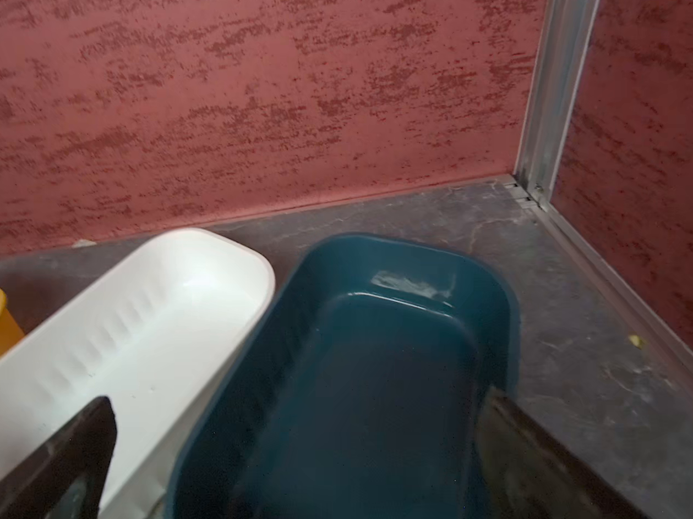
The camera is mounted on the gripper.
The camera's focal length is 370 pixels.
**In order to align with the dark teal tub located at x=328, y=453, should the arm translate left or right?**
right

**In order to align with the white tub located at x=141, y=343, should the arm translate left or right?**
left

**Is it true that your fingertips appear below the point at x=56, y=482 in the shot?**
no

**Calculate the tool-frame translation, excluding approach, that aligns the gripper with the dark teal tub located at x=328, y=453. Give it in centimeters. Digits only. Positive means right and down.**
[2.8, 16.9]

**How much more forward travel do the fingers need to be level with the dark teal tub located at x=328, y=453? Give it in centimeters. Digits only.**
9.4

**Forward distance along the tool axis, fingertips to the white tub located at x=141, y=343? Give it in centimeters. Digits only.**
20.2

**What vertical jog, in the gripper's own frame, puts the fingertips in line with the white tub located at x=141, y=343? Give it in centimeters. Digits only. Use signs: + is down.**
18.2

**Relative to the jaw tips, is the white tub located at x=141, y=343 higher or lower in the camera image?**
higher

